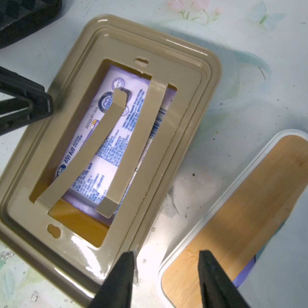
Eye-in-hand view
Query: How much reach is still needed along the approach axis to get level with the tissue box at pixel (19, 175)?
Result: 88 millimeters
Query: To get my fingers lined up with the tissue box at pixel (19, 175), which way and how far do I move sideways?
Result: left: 147 millimeters
